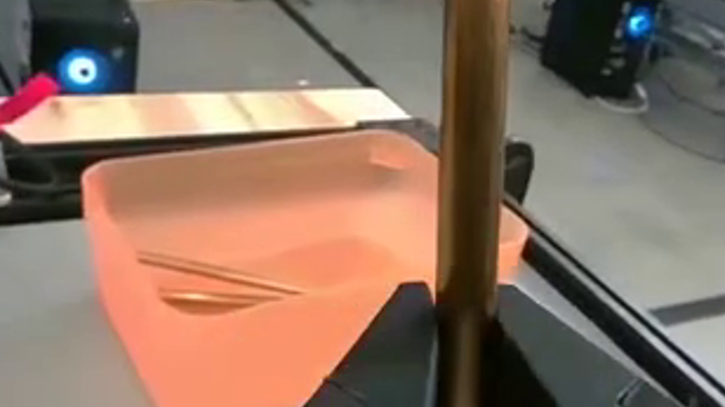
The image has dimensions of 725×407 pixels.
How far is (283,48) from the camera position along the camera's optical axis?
127.01 inches

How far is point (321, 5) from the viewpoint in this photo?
386.3 centimetres

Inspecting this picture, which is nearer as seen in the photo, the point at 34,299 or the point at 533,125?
the point at 34,299

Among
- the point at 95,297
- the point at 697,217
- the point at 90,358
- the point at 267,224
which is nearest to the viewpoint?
the point at 90,358

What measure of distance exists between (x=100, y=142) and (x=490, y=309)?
440mm

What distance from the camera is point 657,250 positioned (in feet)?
7.34

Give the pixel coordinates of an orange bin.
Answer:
(276, 281)

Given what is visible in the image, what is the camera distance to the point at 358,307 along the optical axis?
12.60 inches

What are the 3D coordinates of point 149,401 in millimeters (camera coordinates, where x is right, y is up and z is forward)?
(-88, -82, 324)

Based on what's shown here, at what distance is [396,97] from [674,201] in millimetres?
1093

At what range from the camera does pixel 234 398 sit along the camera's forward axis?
312 mm

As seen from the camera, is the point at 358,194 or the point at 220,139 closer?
the point at 358,194

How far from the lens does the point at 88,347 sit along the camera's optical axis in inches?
13.63

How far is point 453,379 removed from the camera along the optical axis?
95 mm

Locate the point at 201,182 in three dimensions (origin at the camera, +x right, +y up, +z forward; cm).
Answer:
(-8.5, 1.1, 40.9)

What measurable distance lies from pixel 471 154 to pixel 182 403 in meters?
0.24

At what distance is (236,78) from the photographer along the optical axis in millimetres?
2854

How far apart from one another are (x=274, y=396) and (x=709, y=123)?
3298 mm
